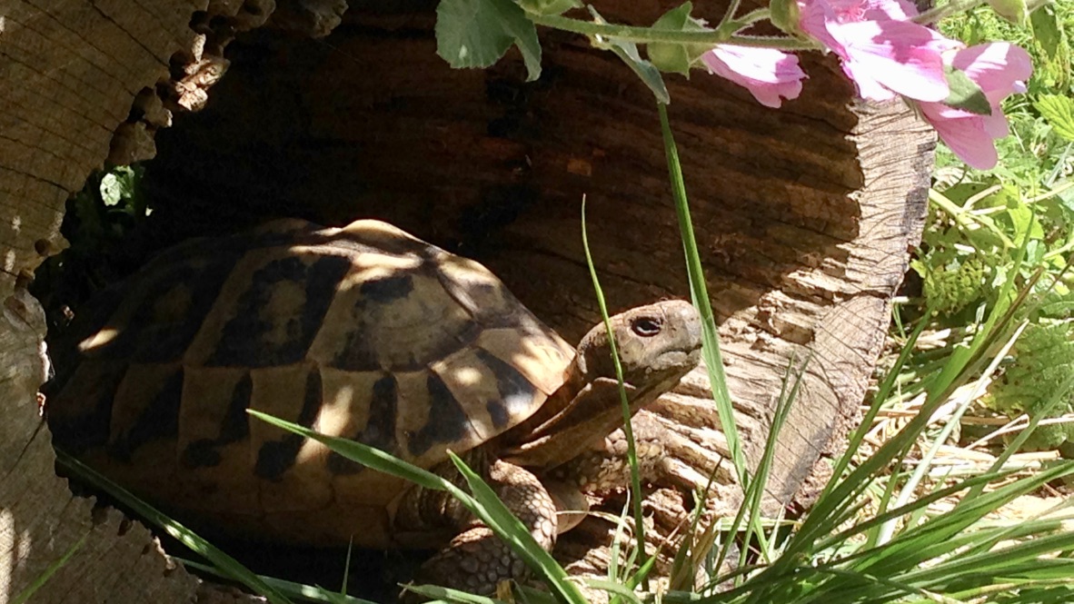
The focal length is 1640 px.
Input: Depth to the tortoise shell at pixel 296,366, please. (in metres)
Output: 0.48 meters
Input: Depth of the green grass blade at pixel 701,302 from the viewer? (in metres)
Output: 0.44 meters
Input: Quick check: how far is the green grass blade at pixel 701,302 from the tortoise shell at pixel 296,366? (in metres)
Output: 0.12 meters
